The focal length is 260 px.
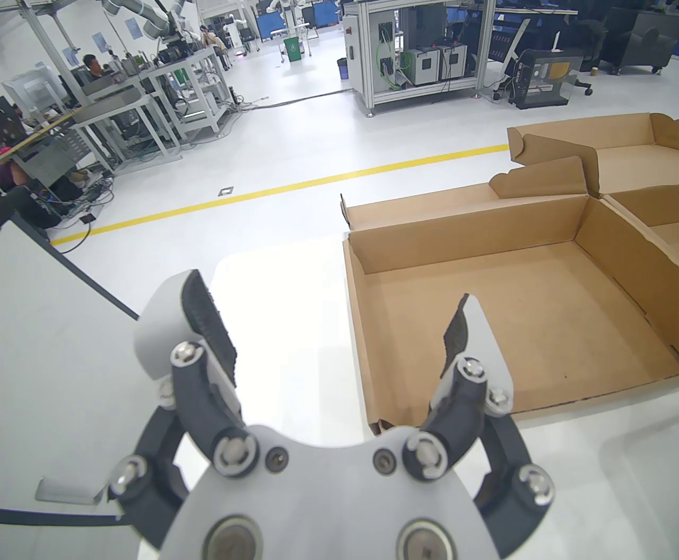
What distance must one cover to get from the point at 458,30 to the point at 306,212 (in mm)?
3014

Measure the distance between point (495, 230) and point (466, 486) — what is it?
0.934 feet

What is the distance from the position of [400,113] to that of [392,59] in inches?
19.48

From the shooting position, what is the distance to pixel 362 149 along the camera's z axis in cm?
218.2

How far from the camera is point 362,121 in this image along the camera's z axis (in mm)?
2569

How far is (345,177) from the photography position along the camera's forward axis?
1918 mm

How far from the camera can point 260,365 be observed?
30.0cm

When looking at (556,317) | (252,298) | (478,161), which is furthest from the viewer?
(478,161)

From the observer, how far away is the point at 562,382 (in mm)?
224

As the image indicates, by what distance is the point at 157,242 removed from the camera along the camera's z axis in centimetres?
184.0

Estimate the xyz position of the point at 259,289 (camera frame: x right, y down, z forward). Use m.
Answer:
(-0.106, 0.010, 0.378)

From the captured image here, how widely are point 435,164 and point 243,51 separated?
249.46 inches

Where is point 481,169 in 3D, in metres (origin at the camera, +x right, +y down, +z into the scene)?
(1.022, -0.769, 1.683)

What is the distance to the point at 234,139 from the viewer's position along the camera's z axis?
2.94 metres

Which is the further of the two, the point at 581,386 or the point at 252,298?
the point at 252,298

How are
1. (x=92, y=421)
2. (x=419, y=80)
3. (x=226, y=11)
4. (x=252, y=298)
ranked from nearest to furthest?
(x=252, y=298) < (x=92, y=421) < (x=419, y=80) < (x=226, y=11)

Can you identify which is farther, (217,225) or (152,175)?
(152,175)

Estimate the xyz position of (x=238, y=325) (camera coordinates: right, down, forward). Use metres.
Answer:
(-0.125, 0.057, 0.342)

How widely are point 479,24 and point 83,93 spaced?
446.2 cm

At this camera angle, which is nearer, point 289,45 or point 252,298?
point 252,298

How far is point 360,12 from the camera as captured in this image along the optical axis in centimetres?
204.3

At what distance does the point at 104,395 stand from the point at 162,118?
3.59 m

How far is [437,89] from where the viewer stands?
2456 mm
